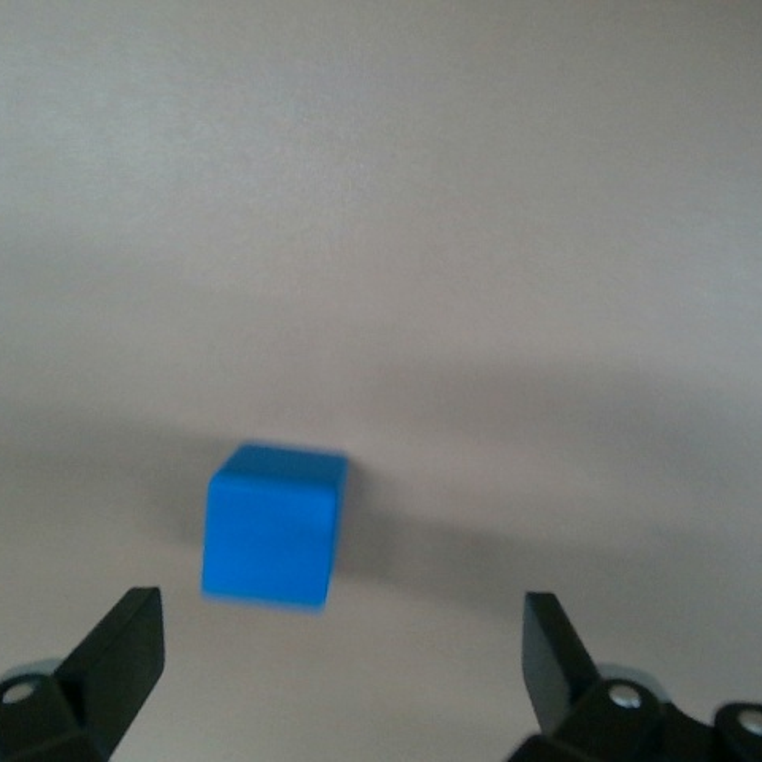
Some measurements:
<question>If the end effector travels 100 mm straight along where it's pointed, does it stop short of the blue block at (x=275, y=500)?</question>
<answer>no</answer>
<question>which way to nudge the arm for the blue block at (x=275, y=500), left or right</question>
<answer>left</answer>
